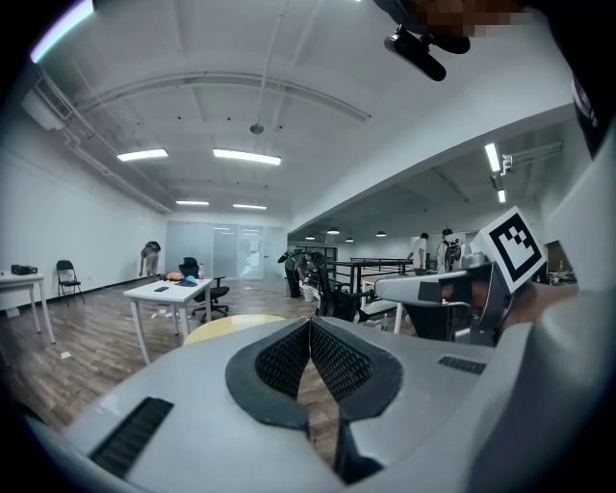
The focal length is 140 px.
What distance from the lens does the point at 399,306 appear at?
173.0 cm

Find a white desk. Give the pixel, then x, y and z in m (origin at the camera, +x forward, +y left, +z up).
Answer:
(178, 294), at (0.969, 1.140, -0.411)

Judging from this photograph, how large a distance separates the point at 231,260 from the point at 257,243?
4.526 ft

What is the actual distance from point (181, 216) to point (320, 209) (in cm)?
605.8

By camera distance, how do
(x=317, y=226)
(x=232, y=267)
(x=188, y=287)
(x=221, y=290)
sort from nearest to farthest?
1. (x=188, y=287)
2. (x=221, y=290)
3. (x=232, y=267)
4. (x=317, y=226)

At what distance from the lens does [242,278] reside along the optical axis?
5.955m

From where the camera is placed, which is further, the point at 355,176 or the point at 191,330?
the point at 355,176

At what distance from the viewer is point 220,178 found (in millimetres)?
4533

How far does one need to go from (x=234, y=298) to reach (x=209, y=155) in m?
3.955

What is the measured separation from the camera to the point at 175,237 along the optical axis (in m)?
4.891

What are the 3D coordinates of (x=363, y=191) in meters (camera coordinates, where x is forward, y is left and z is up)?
(2.196, -0.855, 0.903)

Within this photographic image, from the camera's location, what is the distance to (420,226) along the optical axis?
5829 mm

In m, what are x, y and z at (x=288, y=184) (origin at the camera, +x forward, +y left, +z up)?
(5.270, 0.850, 2.388)

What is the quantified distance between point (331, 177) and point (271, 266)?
479.9 centimetres

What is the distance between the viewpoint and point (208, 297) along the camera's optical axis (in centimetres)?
162.8

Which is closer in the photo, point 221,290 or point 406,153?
point 406,153

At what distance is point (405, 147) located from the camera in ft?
4.651

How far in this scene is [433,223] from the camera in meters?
5.328
